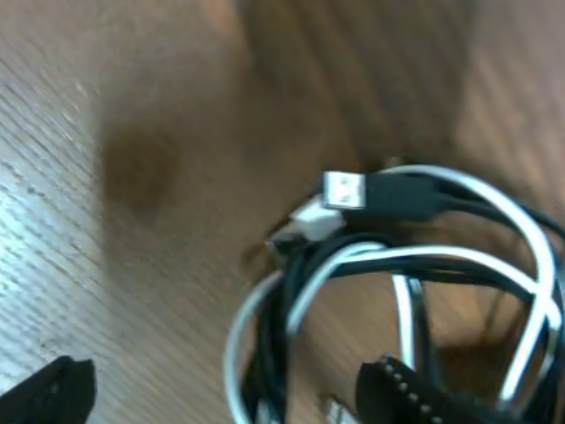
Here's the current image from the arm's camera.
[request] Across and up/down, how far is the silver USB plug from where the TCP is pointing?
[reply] Right: 0.039 m and up: 0.023 m
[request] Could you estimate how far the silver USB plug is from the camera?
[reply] 0.140 m
